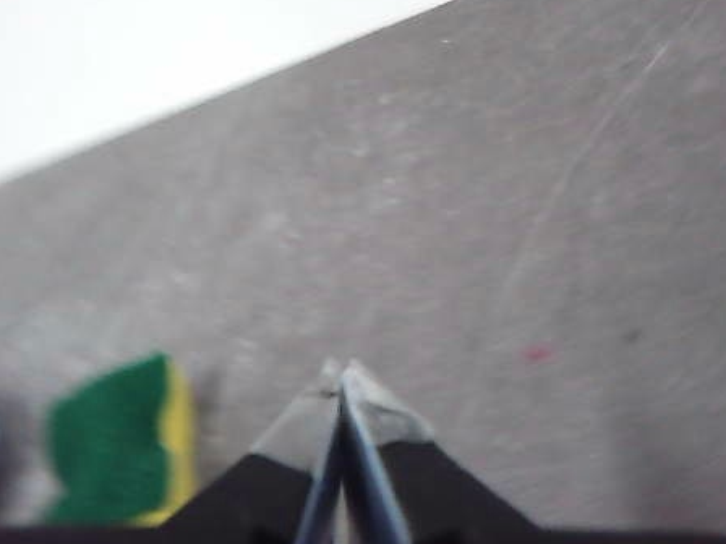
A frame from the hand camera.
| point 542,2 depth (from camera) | 61.1 cm. |
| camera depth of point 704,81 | 40.9 cm. |
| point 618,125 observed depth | 41.0 cm. |
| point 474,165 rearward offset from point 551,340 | 13.7 cm. |
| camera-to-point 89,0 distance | 73.8 cm. |
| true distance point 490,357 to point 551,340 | 2.6 cm. |
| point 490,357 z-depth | 30.9 cm. |
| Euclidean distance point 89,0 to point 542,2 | 45.2 cm. |
